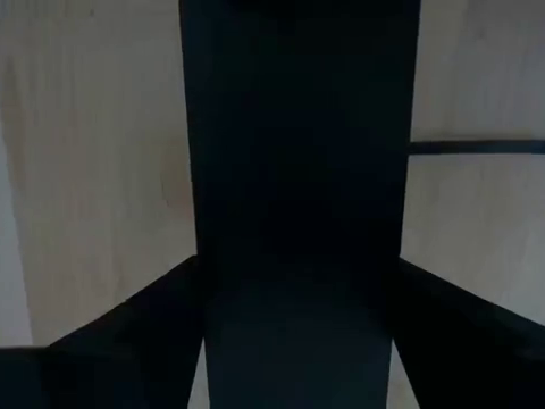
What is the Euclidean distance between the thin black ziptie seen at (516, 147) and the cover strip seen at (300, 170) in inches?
It comes to 4.5 inches.

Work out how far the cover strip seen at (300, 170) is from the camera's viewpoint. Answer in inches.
The camera is 3.5 inches from the cover strip seen at (300, 170).

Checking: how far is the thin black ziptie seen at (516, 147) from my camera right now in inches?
6.0 inches or so.

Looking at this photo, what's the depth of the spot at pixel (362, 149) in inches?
Approximately 3.4 inches.

